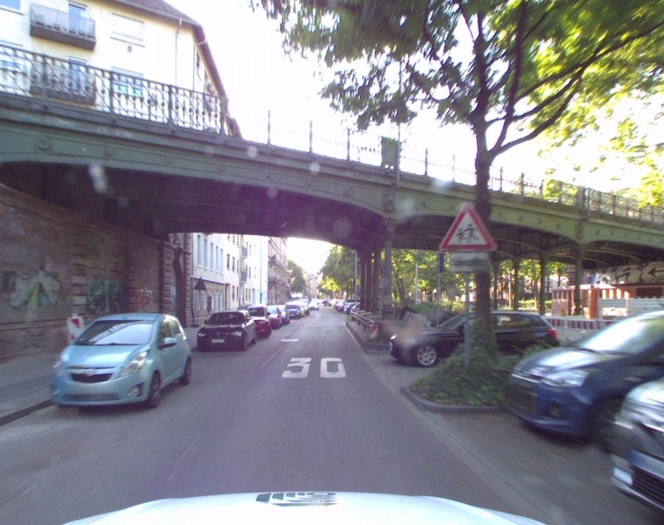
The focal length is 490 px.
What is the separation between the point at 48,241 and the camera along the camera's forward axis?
44.4ft

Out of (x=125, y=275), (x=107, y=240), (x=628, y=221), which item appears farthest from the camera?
(x=628, y=221)

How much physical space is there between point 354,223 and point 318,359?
8973mm

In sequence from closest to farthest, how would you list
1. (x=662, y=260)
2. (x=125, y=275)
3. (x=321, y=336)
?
(x=125, y=275), (x=321, y=336), (x=662, y=260)

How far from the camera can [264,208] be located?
63.2 feet

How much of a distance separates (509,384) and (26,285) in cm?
1214

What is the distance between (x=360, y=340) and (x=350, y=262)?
27198mm

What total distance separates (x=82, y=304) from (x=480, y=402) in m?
13.0

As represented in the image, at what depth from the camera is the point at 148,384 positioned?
23.9ft

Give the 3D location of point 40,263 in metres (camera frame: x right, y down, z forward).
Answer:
(-8.27, 0.03, 13.05)

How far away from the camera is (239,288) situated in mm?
50163

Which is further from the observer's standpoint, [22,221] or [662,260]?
[662,260]

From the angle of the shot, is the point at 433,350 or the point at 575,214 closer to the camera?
the point at 433,350

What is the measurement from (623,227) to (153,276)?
85.4 ft

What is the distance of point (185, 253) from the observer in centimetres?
2713

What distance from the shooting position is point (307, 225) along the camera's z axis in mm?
24606

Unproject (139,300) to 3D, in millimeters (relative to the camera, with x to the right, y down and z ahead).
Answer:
(-8379, 1617, 20137)

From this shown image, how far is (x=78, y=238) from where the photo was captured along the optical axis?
14.9 meters

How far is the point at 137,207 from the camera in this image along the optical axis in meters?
19.5

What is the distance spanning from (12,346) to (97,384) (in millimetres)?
6703

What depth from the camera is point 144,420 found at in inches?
258

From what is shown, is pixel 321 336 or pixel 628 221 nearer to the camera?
pixel 321 336

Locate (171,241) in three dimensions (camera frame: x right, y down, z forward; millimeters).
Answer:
(-8367, -1032, 24455)
